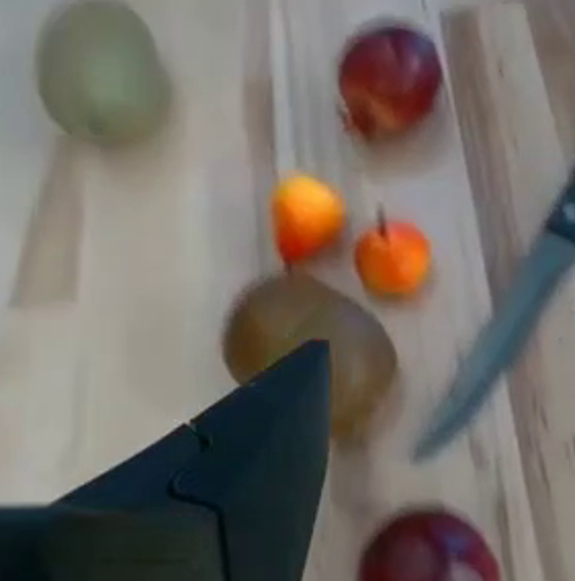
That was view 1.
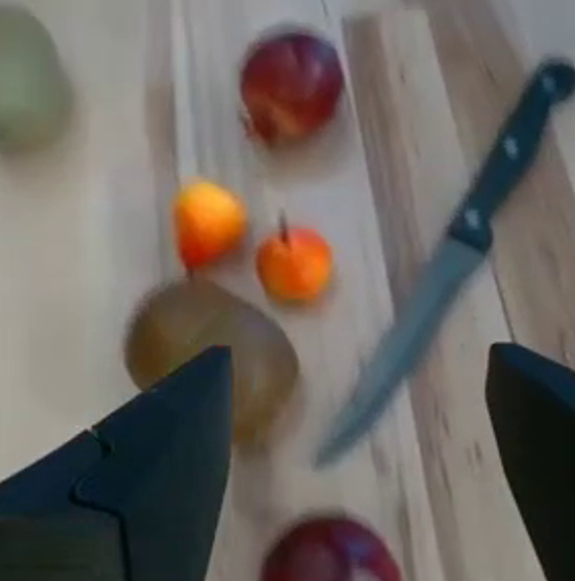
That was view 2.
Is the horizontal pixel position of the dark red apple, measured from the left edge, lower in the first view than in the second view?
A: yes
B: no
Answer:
B
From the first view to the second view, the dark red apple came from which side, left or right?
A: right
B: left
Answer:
A
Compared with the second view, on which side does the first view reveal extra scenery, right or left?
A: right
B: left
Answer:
B
